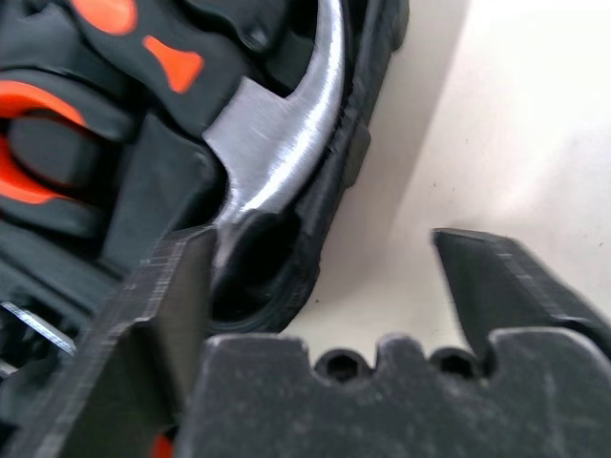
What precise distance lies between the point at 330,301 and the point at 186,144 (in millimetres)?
67

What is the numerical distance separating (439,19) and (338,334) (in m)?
0.102

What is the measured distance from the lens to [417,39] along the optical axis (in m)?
0.115

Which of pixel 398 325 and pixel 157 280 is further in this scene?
pixel 398 325

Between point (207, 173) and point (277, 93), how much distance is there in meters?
0.032

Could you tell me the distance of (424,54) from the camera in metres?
0.114

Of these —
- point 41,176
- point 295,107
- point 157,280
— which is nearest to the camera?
point 157,280

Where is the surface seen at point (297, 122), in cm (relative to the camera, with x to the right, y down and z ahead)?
(-0.1, -3.0, 10.5)

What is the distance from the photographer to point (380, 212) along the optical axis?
0.381 ft

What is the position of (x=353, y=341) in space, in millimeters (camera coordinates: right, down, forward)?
(16, 35, 117)

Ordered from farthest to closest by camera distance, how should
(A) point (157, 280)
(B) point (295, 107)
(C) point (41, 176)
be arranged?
(C) point (41, 176), (B) point (295, 107), (A) point (157, 280)

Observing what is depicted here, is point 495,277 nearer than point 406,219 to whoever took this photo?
Yes

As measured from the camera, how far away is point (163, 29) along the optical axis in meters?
0.116

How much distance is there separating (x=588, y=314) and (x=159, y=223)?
10.8cm

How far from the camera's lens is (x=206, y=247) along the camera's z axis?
0.100 meters

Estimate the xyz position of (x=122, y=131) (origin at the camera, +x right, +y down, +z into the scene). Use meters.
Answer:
(-0.059, -0.032, 0.124)

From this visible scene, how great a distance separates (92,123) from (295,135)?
0.072 m

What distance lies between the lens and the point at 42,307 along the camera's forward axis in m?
0.140

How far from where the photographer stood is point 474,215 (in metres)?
0.109

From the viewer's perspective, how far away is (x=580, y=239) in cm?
10.1

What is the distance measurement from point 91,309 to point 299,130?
95 millimetres

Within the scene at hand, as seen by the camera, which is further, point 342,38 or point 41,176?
point 41,176

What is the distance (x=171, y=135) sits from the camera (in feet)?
0.388
